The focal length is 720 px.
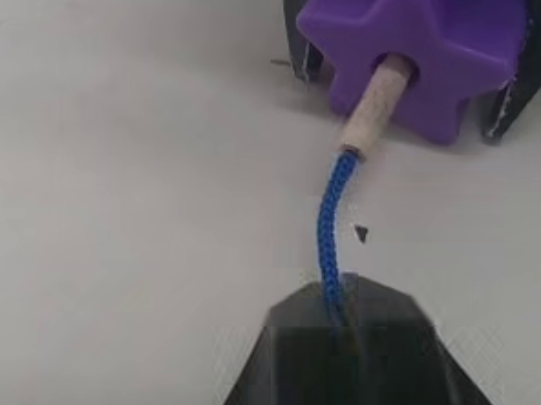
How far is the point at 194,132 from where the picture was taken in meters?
0.125

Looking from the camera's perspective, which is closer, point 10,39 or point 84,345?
point 84,345

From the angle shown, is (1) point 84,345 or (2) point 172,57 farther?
(2) point 172,57

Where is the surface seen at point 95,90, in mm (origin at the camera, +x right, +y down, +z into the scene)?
(-32, -20, 132)

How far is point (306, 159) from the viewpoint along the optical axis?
0.398 ft

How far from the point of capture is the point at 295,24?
12.4cm

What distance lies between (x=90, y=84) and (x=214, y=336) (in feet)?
0.187

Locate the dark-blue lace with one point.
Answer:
[329, 223]

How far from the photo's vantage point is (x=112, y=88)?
0.132m

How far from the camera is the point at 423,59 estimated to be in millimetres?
108

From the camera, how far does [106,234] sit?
0.113m

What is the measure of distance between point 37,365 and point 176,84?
0.187ft

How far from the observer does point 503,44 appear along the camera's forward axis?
10.5 centimetres

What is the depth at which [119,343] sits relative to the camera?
10.1 cm

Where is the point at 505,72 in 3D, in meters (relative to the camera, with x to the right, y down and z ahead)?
(0.034, -0.019, 0.104)

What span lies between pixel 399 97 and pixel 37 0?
7.8cm
